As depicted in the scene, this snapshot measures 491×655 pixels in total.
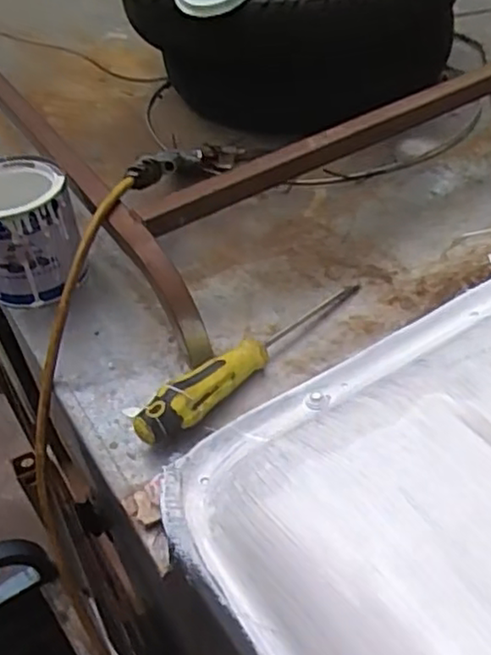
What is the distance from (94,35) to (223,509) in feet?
2.565

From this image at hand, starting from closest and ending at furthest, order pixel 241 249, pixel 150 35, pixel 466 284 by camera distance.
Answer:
pixel 466 284, pixel 241 249, pixel 150 35

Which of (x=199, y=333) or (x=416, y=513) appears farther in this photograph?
(x=199, y=333)

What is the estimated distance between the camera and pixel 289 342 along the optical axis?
518 mm

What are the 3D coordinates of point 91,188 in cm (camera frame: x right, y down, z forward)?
(-12.3, -11.1, 54.6)

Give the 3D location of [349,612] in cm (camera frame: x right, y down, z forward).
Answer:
(5.2, 14.3, 33.0)

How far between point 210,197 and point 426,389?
23.7 cm

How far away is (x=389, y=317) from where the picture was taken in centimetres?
53.4

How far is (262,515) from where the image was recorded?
37.5 centimetres

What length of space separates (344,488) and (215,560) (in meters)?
0.087

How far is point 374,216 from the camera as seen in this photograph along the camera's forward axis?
24.75 inches

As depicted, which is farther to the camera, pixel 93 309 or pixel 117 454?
pixel 93 309

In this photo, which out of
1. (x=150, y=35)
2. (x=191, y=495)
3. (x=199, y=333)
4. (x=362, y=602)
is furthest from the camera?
(x=150, y=35)

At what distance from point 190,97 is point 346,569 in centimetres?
65.3

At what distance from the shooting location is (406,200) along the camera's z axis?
0.639 meters

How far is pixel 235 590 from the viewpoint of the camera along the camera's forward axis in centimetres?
36.9

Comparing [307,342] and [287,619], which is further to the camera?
[307,342]

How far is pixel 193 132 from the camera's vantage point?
74.7 centimetres

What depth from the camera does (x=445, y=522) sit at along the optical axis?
340 mm

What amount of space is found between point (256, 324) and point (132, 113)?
1.271ft

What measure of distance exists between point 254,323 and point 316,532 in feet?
0.713

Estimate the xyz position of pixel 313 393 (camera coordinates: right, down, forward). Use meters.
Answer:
(0.048, 0.046, 0.469)

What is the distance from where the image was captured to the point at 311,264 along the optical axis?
0.589m
